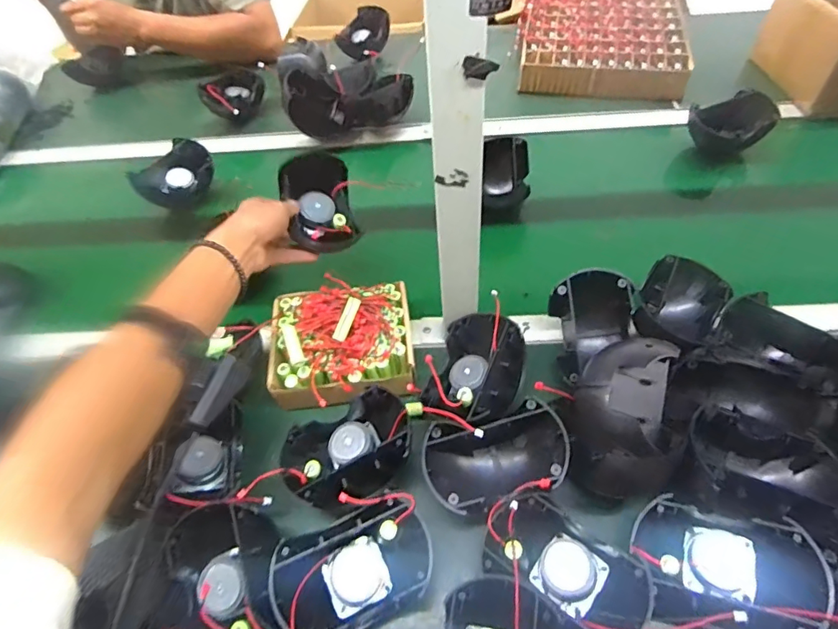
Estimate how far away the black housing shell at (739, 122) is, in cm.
78.6
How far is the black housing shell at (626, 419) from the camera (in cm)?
46.1
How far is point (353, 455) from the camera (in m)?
0.462
